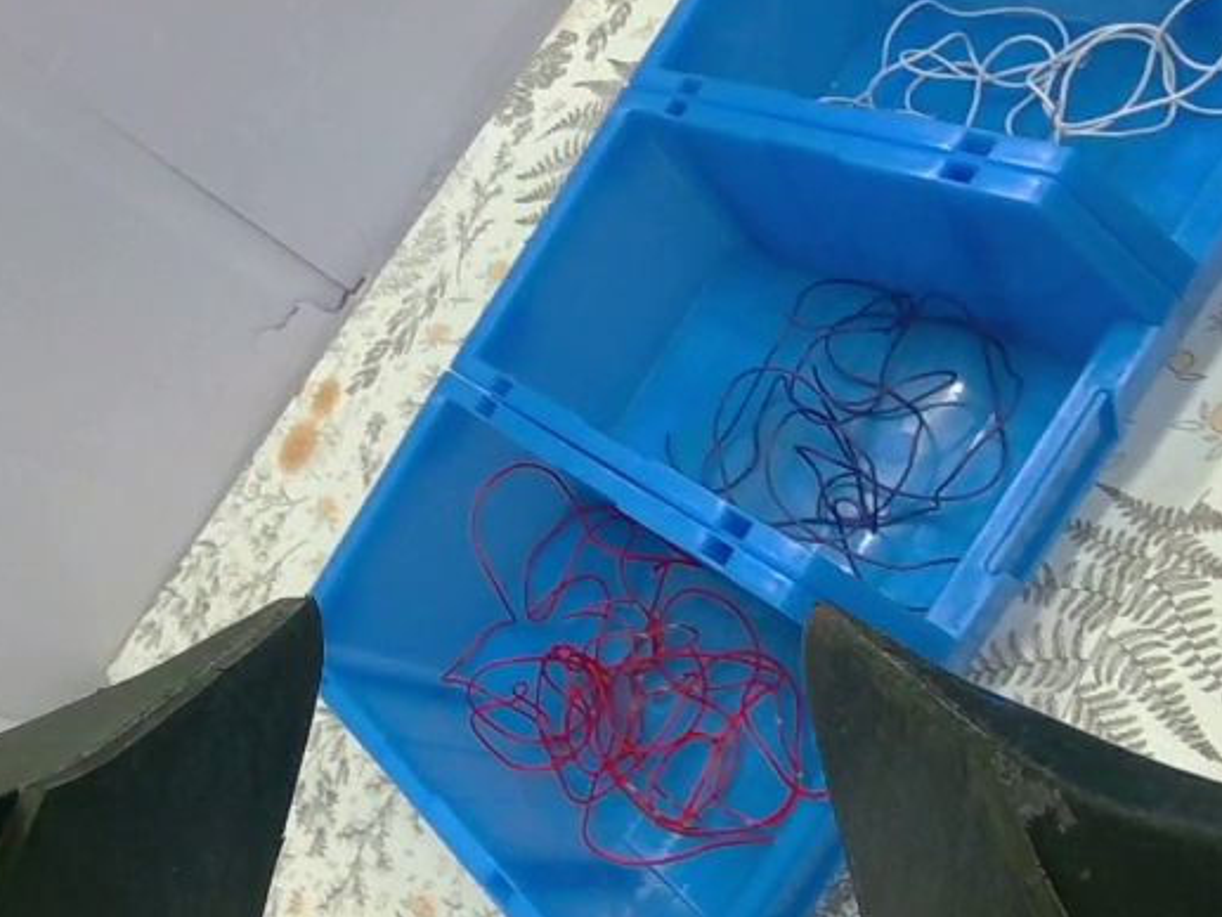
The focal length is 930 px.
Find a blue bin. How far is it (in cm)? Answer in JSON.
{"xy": [696, 220], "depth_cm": 46.2}
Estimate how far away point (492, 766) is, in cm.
41.3
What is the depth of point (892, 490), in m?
0.39
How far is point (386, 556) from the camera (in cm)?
43.5
